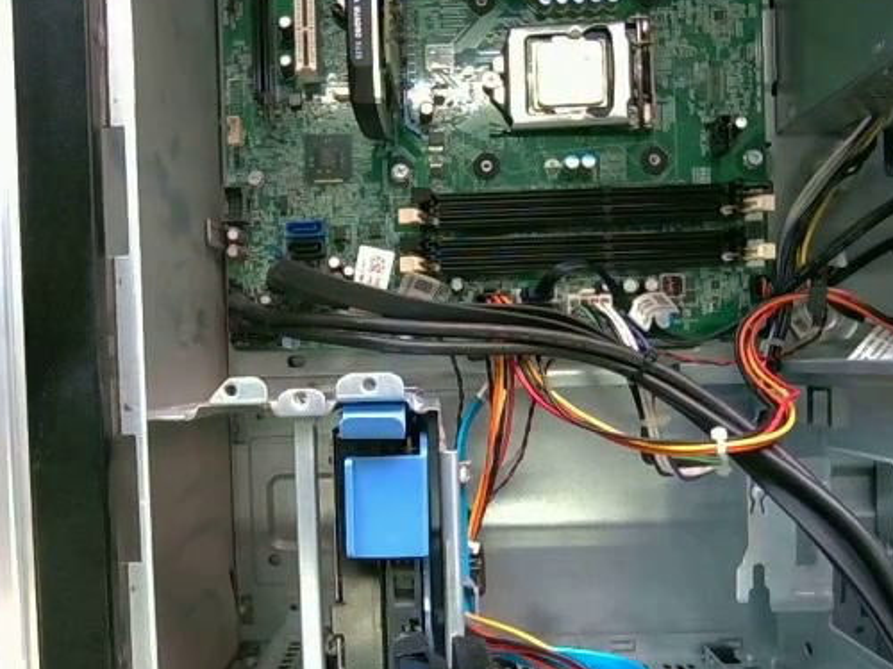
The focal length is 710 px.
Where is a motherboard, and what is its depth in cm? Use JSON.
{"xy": [458, 123], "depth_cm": 31.8}
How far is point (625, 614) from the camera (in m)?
0.336
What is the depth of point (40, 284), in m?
0.167
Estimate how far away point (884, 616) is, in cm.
20.6
